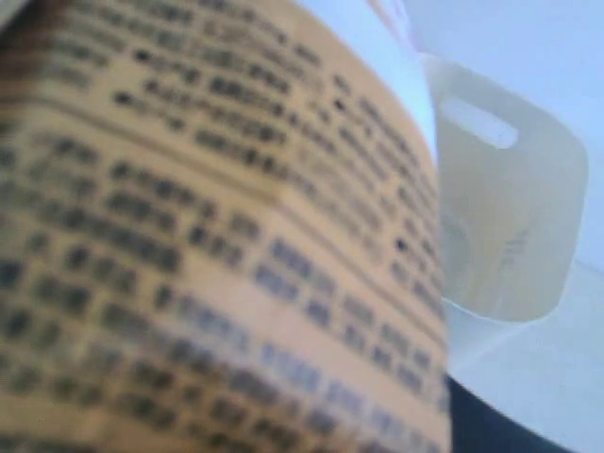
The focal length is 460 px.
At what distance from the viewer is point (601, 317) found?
1.522ft

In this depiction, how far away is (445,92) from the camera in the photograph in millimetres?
432

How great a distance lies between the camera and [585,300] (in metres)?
0.474

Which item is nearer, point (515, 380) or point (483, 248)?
point (515, 380)

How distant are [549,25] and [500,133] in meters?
0.099

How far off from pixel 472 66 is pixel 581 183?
0.139 meters

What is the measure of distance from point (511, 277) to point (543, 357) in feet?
0.372

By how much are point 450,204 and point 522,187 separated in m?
0.084

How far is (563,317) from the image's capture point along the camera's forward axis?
1.486 ft

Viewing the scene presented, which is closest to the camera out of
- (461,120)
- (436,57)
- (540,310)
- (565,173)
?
(540,310)

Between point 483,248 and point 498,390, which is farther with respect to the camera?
point 483,248

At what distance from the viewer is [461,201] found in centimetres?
48.6

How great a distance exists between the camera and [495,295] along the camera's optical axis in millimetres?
362

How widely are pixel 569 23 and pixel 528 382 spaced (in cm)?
29.3

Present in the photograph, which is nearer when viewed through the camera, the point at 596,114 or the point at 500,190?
the point at 596,114

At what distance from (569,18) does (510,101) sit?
77mm

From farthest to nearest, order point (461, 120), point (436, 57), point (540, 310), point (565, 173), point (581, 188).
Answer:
point (461, 120)
point (436, 57)
point (565, 173)
point (581, 188)
point (540, 310)

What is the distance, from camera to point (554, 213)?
35.6 centimetres

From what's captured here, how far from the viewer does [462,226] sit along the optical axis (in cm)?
49.0

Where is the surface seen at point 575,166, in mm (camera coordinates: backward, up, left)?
(-374, 32, -219)

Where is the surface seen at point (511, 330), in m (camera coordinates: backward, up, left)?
(-0.256, -0.068, -0.115)

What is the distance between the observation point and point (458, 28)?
15.79 inches

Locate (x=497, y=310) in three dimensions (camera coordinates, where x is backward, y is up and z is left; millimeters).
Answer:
(-339, -75, -143)
